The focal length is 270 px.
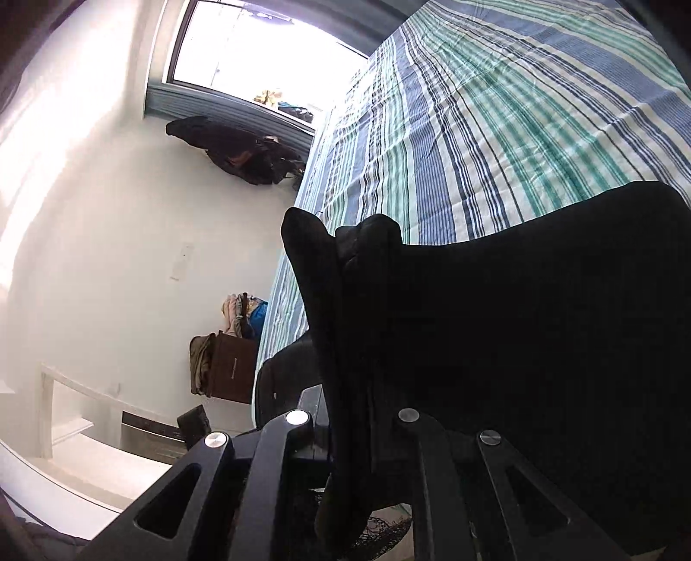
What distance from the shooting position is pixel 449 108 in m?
0.327

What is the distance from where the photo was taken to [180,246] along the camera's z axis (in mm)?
1851

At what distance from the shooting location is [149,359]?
1.502 m

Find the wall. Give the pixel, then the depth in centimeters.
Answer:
(216, 209), 211.2 centimeters

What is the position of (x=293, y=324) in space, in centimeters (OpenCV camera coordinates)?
(-12.8, 6.2, 59.1)

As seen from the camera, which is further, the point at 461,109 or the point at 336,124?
the point at 336,124

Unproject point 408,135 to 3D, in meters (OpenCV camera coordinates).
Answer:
(0.107, -0.297, 0.414)

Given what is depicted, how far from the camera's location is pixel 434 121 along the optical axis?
35.2 centimetres

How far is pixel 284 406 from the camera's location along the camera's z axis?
426mm

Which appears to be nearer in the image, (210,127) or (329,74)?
(210,127)

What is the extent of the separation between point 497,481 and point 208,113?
3.016 metres

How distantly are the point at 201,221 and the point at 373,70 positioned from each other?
72.92 inches

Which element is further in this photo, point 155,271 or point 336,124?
point 155,271

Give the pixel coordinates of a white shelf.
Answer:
(72, 429)

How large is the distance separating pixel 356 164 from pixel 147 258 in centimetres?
196.0

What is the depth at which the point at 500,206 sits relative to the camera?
0.692 feet

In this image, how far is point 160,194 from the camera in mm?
1811

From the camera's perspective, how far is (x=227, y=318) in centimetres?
172.5

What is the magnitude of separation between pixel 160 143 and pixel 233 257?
61.57 inches
